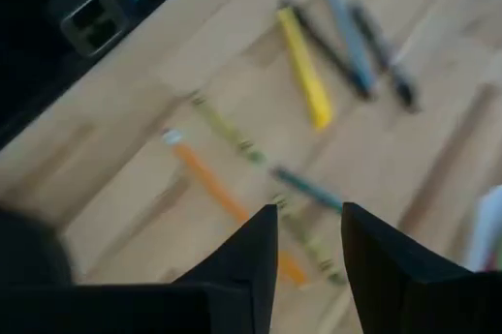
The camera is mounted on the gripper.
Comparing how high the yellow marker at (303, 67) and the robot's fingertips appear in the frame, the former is higher.
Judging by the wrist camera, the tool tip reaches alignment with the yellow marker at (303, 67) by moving up.
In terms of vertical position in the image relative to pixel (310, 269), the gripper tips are further up.
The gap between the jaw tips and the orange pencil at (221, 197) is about 16.3 centimetres.
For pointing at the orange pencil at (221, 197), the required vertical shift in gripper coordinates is down.
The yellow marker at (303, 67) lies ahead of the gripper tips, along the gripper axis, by 21.2 centimetres.
